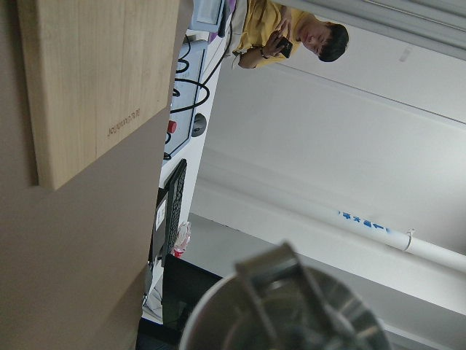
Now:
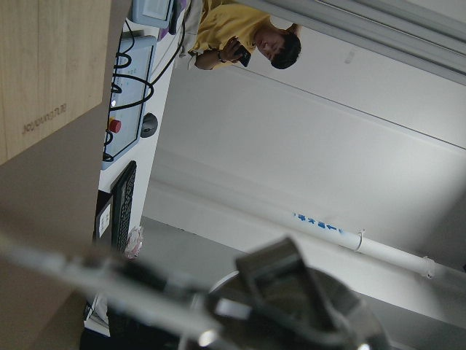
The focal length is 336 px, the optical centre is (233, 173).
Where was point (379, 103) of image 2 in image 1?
[431, 97]
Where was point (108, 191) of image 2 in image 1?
[163, 187]
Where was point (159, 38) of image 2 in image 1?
[209, 41]
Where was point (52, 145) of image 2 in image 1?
[126, 145]
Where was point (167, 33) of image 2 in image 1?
[216, 36]
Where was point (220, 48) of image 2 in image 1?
[263, 44]
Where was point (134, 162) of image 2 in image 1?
[184, 160]
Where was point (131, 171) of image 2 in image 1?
[182, 169]
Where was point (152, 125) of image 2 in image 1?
[201, 124]
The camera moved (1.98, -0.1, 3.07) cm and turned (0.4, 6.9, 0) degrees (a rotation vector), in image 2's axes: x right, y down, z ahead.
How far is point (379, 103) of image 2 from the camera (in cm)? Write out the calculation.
Match in image 1: (431, 97)
Lens distortion: small
Without the rotation = (431, 97) rotated by (-0.4, -6.9, 0) degrees = (380, 104)
Shift in x = 380 - 379 = 1 px, too small to triangulate
Depth by eye ≈ 230.7 cm
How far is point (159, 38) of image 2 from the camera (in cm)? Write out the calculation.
Match in image 1: (209, 41)
Lens distortion: small
Without the rotation = (209, 41) rotated by (-0.4, -6.9, 0) degrees = (168, 42)
Shift in x = 168 - 159 = 9 px, too small to triangulate
Depth by eye ≈ 94.7 cm
